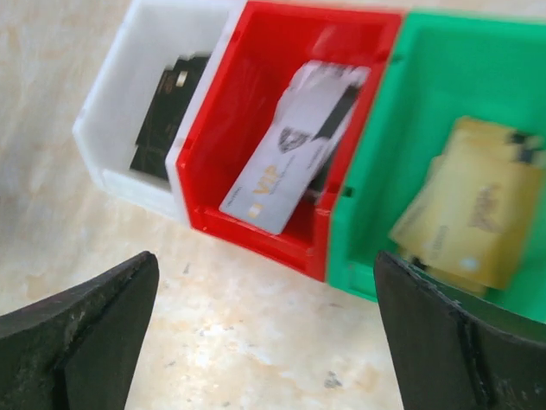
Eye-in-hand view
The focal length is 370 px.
1. What's the depth to the green bin at (514, 67)? Give it in mm. Leave out the unit.
222
2. I want to know how far the red bin at (255, 231) is from the camera. Give it in mm. Leave out the unit.
267
3. What's the camera's distance to the surface at (285, 139)? Give it in mm. Leave out the unit.
298
4. The surface at (17, 32) and the surface at (454, 300): which of them is farther from the lens?
surface at (17, 32)
5. What's the depth to the surface at (415, 86)? Give it in mm. Leave out the unit.
266
6. Find the distance between the surface at (425, 335) and the camera. Give it in mm. Leave out the unit.
100
7. Distance of the surface at (267, 40) from the lens? Give it in mm. Leave out the unit.
290
8. How much distance separates the camera from the surface at (53, 75)? Give it in mm. Leave out the unit.
473
